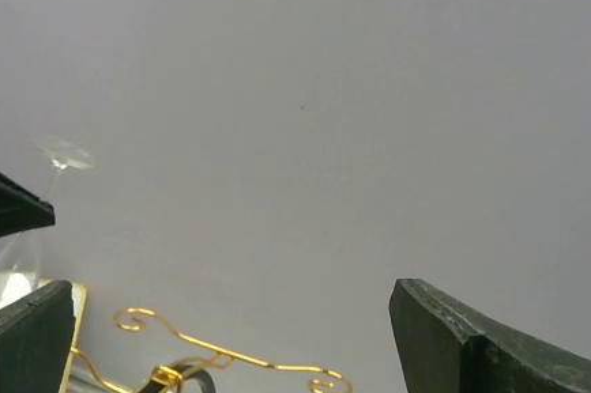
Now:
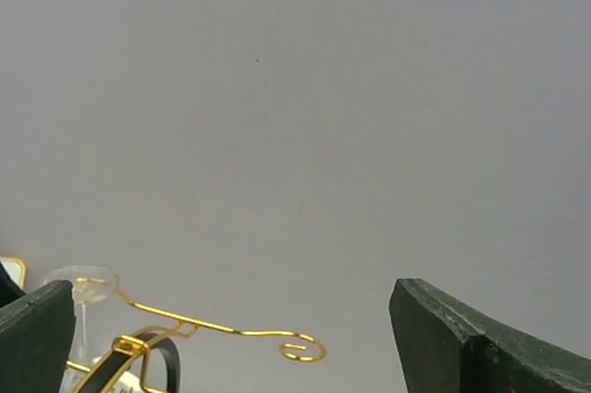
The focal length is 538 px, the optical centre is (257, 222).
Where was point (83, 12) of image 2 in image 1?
[145, 64]
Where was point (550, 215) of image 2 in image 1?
[589, 263]
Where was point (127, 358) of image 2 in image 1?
[162, 387]
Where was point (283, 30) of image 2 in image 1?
[326, 81]
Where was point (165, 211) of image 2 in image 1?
[213, 246]
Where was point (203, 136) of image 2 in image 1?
[250, 177]
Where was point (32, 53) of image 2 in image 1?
[98, 100]
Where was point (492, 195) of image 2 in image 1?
[528, 241]
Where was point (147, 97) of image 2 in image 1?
[200, 140]
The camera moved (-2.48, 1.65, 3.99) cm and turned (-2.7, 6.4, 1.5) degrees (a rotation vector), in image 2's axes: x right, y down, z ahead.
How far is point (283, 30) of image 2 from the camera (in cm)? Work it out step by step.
Same point in image 1: (326, 81)
Lens distortion: small
With the camera's turn undone = (326, 81) rotated by (2.7, -6.4, -1.5) degrees = (262, 54)
Disparity in y = 54 − 30 = 24 px
Pixels from centre = 54 − 222 = -168 px
Depth = (focal length × move down − pixels from centre × move ahead) ÷ disparity = (538 × 1.65 − (-168) × 3.99) ÷ 24 = (887.7 − (-670.32)) ÷ 24 = 1558.02 ÷ 24 = 64.9 cm
